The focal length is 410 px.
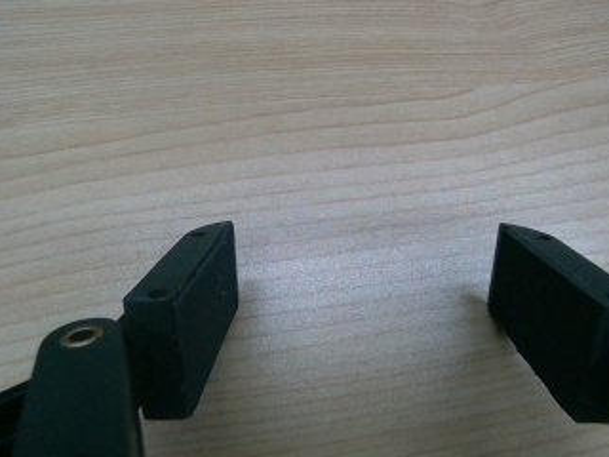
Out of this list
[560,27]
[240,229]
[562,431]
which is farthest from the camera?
[560,27]

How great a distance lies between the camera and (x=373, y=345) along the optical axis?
0.106 m

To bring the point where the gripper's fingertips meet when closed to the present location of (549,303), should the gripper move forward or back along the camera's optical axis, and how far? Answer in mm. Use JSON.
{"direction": "back", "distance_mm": 39}

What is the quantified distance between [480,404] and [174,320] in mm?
76

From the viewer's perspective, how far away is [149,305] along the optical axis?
6.4 centimetres

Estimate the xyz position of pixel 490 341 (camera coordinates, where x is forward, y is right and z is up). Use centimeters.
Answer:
(10.5, 4.8, -2.9)

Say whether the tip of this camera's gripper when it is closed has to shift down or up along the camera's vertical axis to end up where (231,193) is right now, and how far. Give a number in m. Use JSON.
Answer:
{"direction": "up", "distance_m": 0.018}

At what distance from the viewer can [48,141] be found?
0.465 feet

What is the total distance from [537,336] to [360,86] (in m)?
0.104

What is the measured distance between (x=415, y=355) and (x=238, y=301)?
0.049 metres

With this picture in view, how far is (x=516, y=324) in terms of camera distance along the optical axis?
0.084m

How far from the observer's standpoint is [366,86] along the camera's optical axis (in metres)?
0.149

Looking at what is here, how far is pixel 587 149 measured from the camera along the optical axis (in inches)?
5.20

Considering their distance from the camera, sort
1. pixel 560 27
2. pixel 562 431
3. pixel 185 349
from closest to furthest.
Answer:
pixel 185 349
pixel 562 431
pixel 560 27

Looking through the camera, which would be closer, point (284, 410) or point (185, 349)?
point (185, 349)

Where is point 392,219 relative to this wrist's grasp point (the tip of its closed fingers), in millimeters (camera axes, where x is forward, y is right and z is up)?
(10, 11, 10)

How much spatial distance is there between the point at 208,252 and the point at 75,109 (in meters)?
0.103

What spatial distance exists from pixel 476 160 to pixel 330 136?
4.9 cm

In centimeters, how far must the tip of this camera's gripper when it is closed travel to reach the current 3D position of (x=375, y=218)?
1.6

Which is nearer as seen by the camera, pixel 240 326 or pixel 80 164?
pixel 240 326

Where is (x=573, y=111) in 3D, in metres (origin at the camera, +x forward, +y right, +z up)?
(0.140, 0.095, 0.041)

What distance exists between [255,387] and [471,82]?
0.126 meters

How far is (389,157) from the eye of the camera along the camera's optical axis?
5.26 inches

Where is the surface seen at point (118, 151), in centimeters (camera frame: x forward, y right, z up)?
(13.9, -6.1, 2.5)

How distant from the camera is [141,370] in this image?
67 mm

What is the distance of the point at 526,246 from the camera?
8.1 centimetres

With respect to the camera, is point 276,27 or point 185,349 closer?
point 185,349
